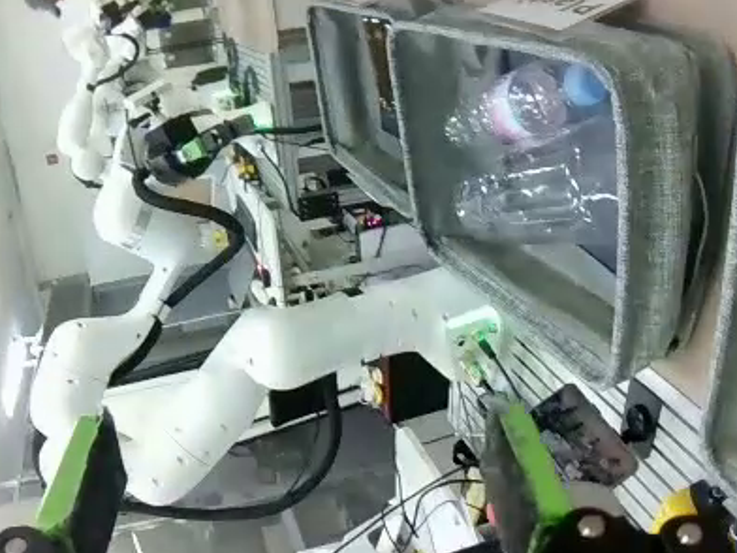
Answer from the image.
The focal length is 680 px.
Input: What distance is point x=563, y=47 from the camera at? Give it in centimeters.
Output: 35.0 cm
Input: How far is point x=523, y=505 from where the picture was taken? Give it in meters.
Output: 0.111 m
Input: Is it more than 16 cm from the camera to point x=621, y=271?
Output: yes
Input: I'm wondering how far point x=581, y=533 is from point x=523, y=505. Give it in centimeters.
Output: 1.6 cm
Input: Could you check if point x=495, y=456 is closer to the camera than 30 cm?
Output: yes
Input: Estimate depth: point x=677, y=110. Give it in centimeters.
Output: 33.5 cm
